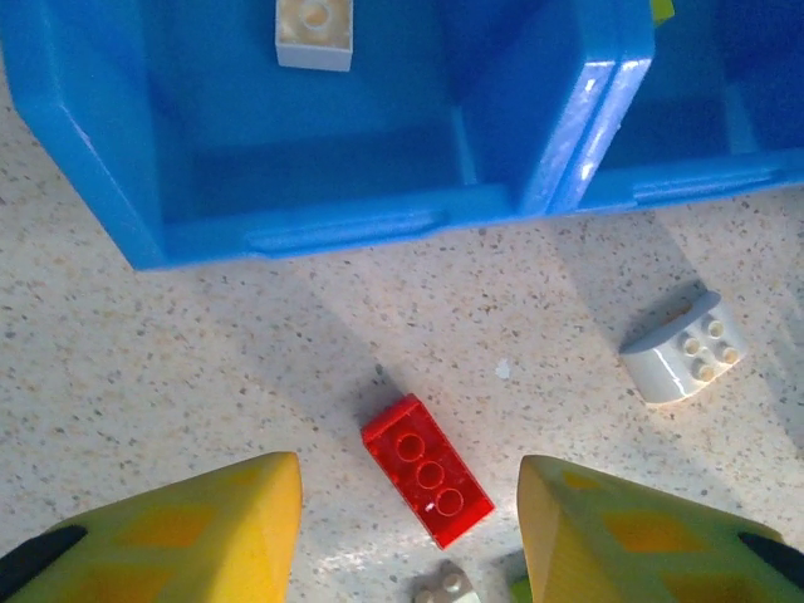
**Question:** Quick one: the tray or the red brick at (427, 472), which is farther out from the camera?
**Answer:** the red brick

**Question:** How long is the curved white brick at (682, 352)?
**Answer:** 59 millimeters

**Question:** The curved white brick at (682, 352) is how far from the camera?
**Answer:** 240 millimeters

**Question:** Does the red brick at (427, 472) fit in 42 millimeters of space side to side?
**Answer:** yes

